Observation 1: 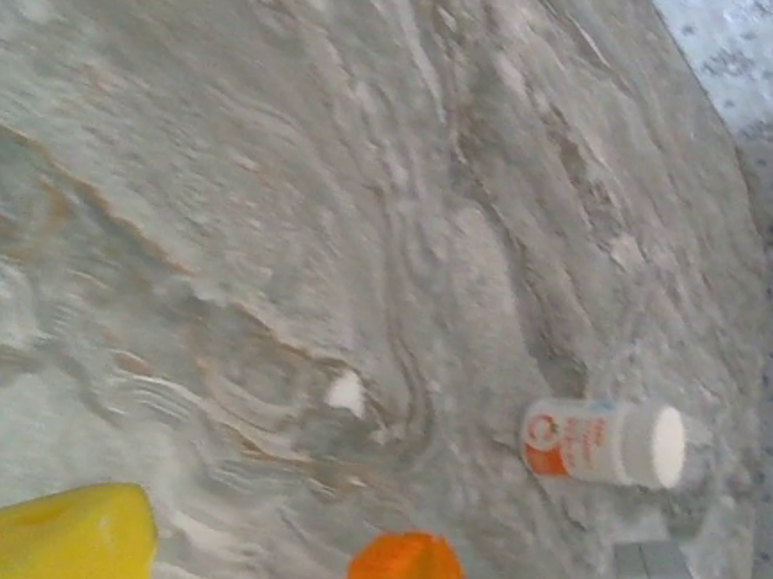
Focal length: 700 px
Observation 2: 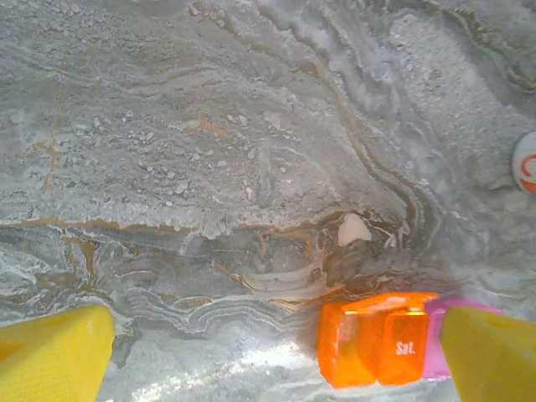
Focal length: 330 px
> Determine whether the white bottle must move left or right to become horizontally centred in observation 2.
left
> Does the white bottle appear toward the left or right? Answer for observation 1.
right
